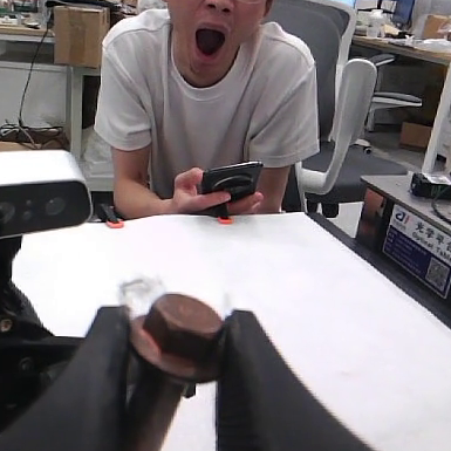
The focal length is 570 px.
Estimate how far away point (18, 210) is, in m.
0.197
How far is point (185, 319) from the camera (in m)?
0.105
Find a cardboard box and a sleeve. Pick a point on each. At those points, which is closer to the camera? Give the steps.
Cardboard box: pixel (81, 27), depth: about 180.3 cm
Sleeve: pixel (122, 118), depth: about 97.6 cm
Compare the depths: 97.6 < 180.3
Closer: sleeve
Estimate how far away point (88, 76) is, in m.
2.066
